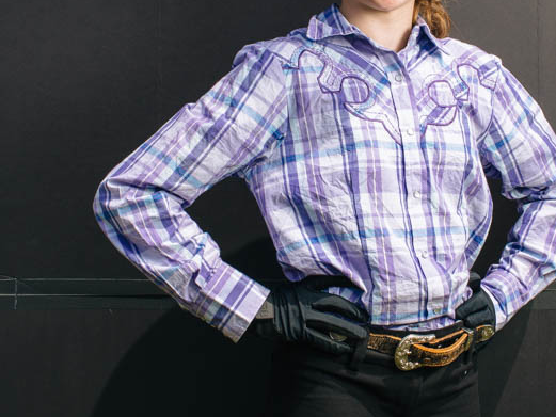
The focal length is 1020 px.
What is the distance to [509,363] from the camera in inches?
98.9

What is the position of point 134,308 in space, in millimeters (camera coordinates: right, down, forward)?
(-346, 242, 2547)

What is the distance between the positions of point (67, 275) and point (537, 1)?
1327 millimetres

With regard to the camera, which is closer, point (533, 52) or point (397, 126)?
point (397, 126)

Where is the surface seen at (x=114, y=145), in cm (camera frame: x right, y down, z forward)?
(-39, -15, 250)

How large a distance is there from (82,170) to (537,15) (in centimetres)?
117

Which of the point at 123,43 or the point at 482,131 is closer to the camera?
the point at 482,131

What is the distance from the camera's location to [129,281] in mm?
2545

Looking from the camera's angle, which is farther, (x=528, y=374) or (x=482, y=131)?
(x=528, y=374)

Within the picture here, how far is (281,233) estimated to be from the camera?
6.34 feet

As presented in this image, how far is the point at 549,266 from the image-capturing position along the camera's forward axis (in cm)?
205

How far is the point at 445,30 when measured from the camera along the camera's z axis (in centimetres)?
212

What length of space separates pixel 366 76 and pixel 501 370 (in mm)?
951

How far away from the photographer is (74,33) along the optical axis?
248 cm

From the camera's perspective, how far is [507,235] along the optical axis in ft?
7.97

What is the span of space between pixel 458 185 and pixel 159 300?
0.92 m

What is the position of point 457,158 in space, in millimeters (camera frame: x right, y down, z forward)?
(340, -95, 1910)

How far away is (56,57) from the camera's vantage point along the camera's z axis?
2.49m

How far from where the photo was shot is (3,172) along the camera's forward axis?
8.29ft

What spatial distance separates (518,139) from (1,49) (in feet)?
4.14

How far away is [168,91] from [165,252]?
67cm
